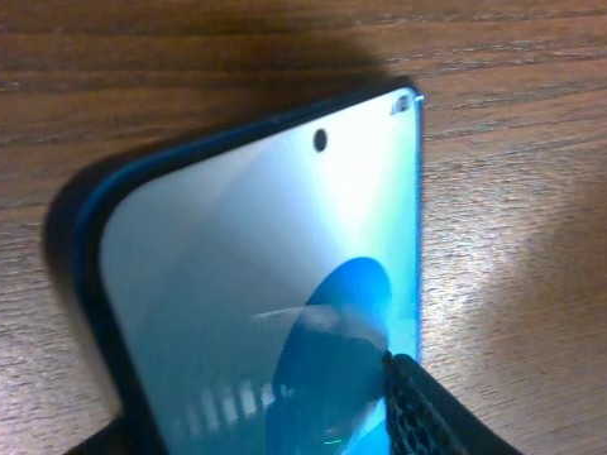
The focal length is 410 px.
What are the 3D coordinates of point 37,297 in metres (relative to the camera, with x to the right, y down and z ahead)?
(-0.058, 0.015, 0.090)

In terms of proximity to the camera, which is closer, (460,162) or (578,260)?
(460,162)

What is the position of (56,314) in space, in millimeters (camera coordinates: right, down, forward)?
(-55, 19, 93)

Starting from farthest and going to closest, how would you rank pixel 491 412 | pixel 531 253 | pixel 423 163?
pixel 491 412 → pixel 531 253 → pixel 423 163

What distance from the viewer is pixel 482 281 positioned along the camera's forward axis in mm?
119

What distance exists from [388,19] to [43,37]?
2.57 inches

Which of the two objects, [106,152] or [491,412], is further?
[491,412]

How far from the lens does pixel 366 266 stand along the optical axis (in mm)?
89

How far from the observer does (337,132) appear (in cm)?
7.7

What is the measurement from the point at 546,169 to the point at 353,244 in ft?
0.206

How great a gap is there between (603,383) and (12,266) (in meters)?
0.196

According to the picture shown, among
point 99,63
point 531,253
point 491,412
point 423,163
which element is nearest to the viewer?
point 99,63

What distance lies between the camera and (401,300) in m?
0.100

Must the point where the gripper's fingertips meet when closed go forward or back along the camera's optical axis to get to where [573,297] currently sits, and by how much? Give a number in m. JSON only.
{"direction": "forward", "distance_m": 0.036}

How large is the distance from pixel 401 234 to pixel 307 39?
47 millimetres

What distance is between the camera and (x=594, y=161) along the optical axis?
0.366 ft

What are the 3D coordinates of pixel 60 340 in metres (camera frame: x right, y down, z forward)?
(-0.056, 0.026, 0.095)

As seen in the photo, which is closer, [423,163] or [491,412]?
[423,163]

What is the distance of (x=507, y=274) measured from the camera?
0.120 metres

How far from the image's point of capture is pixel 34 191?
0.082m

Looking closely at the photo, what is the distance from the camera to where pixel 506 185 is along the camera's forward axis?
108 mm

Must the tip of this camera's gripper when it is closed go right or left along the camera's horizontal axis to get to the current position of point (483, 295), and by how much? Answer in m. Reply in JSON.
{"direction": "right", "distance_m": 0.053}

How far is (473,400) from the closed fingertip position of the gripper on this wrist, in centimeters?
7.6

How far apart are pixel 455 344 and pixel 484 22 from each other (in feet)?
0.295

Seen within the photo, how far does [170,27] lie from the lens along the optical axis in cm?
7.6

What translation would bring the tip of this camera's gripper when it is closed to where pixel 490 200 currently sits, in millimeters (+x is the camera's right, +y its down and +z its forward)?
(49, -41, 13)

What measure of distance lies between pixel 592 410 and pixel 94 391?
7.06 inches
